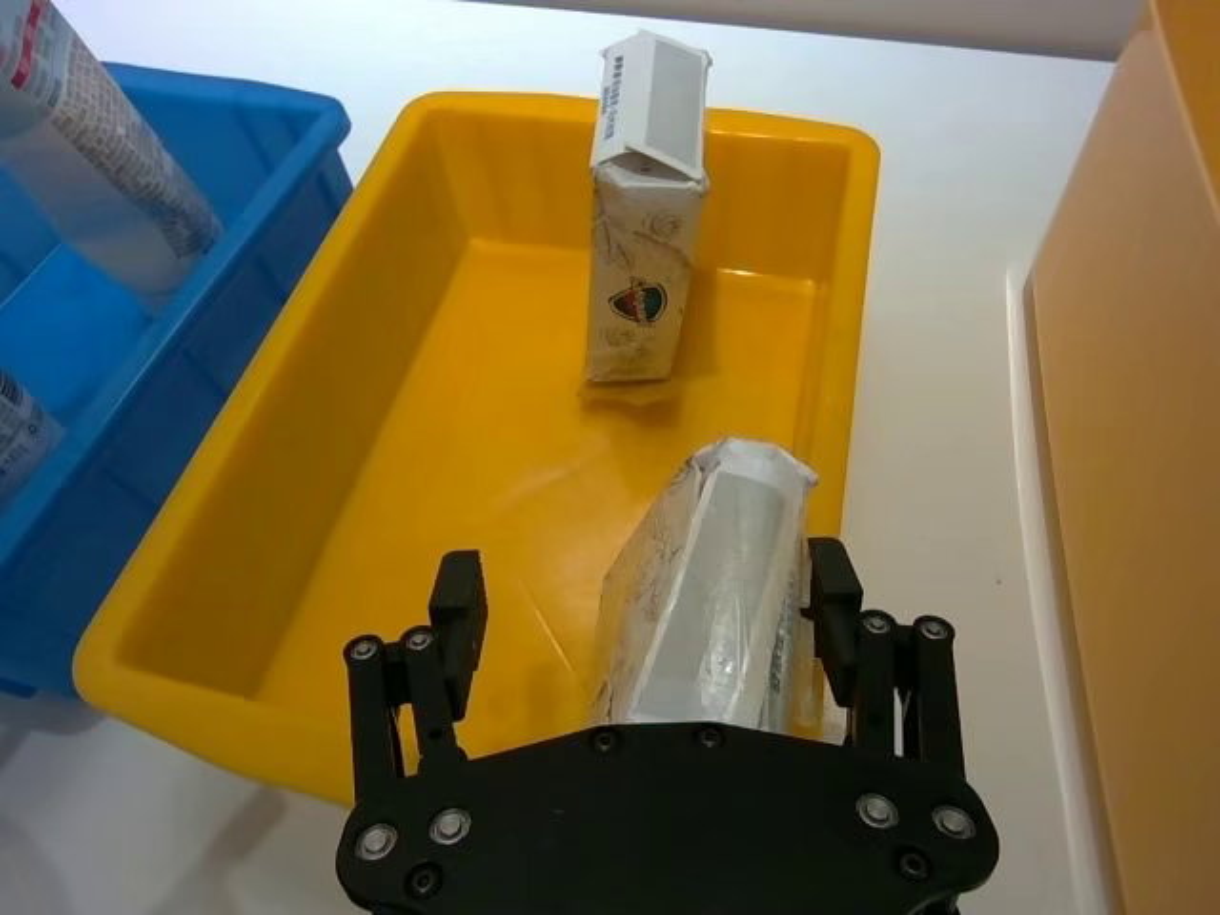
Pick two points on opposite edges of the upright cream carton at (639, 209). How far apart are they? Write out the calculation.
Physical size ≈ 3.1 cm
Edges: (594, 208), (700, 211)
Size in the image = √((700 − 594)² + (211 − 208)²) = 106 px
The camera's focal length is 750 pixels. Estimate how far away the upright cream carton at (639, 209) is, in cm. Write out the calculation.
Distance = focal length × physical size / size in the image = 750 × 3.1 / 106 = 21.9 cm
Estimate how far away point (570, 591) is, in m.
0.257
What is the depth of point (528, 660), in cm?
24.6
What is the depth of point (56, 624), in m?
0.226
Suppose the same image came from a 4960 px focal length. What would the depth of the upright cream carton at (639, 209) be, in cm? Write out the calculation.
Distance = focal length × physical size / size in the image = 4960 × 3.1 / 106 = 145.1 cm
